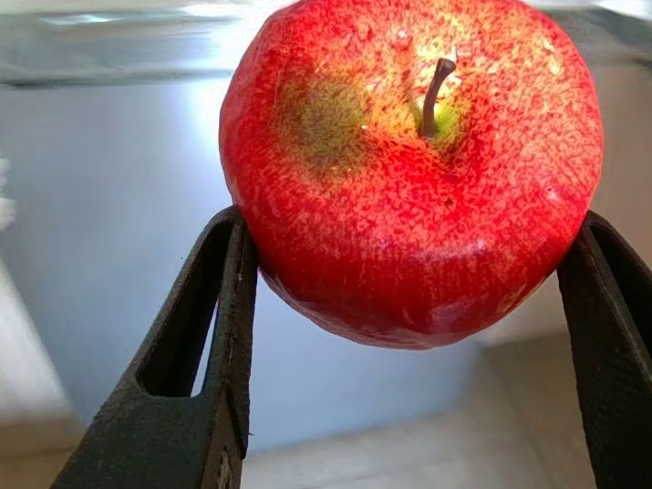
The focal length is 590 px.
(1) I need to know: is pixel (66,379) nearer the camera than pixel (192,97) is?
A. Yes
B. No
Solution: B.
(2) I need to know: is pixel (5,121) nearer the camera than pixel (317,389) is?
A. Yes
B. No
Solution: A.
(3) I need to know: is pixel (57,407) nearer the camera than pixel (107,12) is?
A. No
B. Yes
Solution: A.
